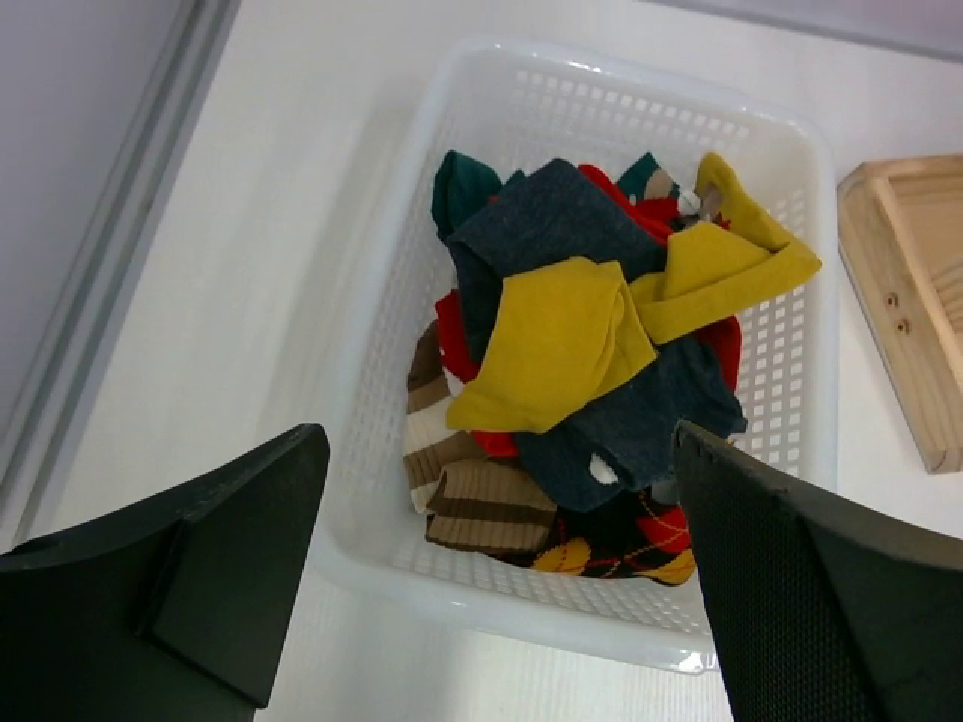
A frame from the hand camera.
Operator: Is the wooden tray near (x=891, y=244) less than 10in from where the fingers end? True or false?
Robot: false
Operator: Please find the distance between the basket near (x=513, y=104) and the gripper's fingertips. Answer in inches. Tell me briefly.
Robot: The basket lies roughly 12.5in from the fingertips.
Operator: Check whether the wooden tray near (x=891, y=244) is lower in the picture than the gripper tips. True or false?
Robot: False.
